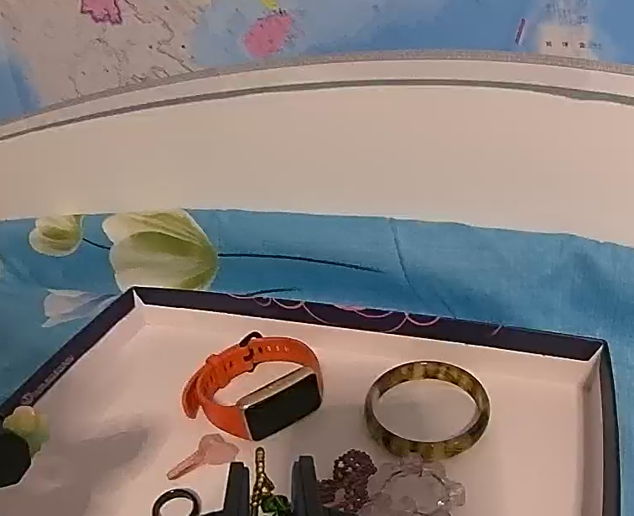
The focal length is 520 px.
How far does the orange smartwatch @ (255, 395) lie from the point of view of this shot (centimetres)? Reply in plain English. Estimated at 23.3 centimetres.
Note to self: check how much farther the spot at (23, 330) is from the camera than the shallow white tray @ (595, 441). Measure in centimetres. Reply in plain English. The spot at (23, 330) is 17.0 centimetres farther back.
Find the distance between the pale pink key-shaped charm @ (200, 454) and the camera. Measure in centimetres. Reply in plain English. Approximately 23.0 centimetres.
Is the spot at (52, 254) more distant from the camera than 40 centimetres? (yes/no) Yes.
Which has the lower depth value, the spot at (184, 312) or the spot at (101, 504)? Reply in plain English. Closer: the spot at (101, 504)
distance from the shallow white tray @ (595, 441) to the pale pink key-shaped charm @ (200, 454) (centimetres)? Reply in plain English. Around 18.7 centimetres, point to point.
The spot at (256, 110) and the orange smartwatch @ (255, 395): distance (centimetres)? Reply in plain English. Estimated: 21.1 centimetres.
